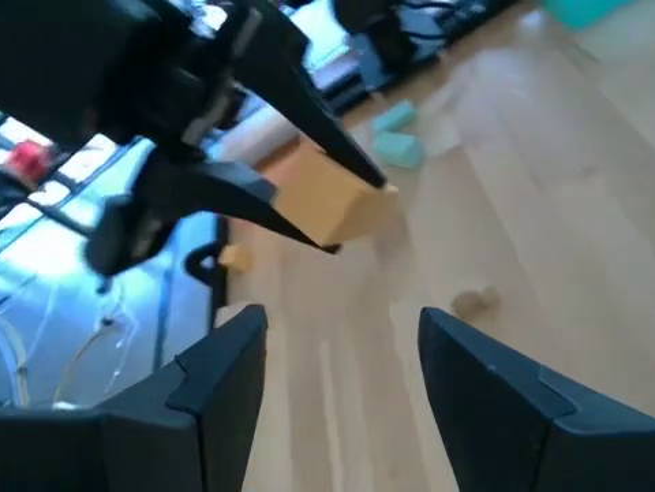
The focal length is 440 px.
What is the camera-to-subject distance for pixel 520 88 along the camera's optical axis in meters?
0.55

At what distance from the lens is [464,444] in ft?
0.27

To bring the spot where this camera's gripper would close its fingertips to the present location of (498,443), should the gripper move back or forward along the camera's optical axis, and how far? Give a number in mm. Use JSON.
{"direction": "back", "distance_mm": 39}

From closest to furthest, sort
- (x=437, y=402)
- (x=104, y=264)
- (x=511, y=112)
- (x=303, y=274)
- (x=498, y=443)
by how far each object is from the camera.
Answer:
(x=498, y=443), (x=437, y=402), (x=104, y=264), (x=511, y=112), (x=303, y=274)

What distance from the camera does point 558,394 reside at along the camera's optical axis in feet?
0.21

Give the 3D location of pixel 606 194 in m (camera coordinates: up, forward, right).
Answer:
(0.047, 0.418, 0.256)

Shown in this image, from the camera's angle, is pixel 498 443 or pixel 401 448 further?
pixel 401 448

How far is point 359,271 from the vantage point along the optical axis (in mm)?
544

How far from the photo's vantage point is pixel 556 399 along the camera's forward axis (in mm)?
63

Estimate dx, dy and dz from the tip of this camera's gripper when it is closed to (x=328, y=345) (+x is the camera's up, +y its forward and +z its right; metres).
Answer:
(-0.095, 0.403, -0.004)

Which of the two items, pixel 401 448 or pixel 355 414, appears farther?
pixel 355 414

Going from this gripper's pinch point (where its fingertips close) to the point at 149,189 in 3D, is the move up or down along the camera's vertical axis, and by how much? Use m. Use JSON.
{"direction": "up", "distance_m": 0.046}

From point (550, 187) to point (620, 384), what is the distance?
0.20 m

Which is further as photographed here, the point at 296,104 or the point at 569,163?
the point at 569,163

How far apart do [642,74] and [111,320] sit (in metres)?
2.58

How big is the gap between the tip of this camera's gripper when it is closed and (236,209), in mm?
112

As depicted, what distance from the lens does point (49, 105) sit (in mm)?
161

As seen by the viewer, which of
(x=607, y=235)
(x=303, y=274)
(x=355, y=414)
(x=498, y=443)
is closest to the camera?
(x=498, y=443)

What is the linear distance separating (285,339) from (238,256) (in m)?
0.17

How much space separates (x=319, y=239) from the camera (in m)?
0.19

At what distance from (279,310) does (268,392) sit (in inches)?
4.30

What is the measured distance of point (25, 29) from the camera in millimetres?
148

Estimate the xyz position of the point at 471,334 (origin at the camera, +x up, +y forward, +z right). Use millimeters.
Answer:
(-17, 88, 28)

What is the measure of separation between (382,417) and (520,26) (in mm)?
533

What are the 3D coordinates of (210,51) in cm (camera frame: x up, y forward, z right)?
(8.3, 18.6, -5.0)

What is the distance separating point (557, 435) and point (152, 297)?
2142 millimetres

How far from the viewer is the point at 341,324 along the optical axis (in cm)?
51.6
